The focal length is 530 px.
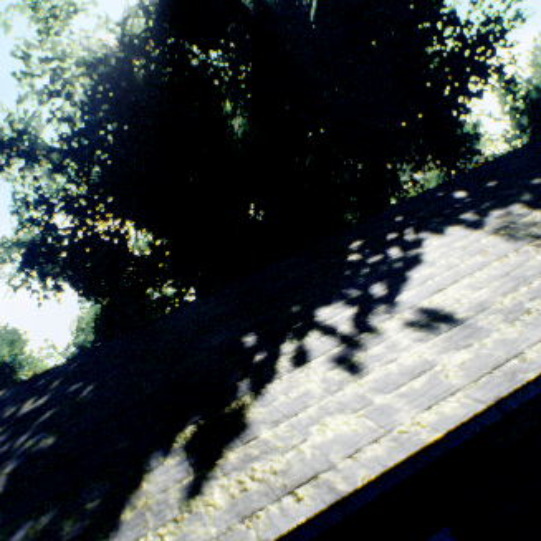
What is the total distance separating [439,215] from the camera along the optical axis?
745 cm

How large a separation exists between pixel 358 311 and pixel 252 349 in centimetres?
104

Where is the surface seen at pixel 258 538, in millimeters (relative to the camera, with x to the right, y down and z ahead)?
(-49, 1157, 2174)

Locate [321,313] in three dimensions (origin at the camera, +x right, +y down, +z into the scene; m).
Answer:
(0.50, 0.44, 5.11)

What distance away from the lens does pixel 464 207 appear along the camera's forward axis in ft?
23.9

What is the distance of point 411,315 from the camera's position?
4070 millimetres

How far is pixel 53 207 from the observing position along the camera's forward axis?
83.4ft

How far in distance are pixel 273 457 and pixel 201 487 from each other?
431 millimetres

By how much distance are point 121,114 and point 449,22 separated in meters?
13.9

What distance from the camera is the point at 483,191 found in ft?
25.9

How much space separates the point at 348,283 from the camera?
5.82 metres

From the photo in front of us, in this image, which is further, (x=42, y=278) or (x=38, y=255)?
(x=42, y=278)

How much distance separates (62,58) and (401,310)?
24826 millimetres

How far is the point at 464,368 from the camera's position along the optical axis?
2908mm

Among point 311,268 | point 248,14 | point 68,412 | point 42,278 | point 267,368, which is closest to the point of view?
point 267,368

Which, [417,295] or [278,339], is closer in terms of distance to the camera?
[417,295]

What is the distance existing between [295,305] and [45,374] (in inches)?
174

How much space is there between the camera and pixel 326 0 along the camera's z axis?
21.3m

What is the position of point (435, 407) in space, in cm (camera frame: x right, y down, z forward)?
(84, 71, 262)

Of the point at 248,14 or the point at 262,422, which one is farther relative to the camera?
the point at 248,14

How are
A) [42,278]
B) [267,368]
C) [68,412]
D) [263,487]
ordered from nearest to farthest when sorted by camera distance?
[263,487], [267,368], [68,412], [42,278]

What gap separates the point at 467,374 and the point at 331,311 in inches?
89.2

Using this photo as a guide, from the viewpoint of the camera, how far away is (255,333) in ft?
17.7
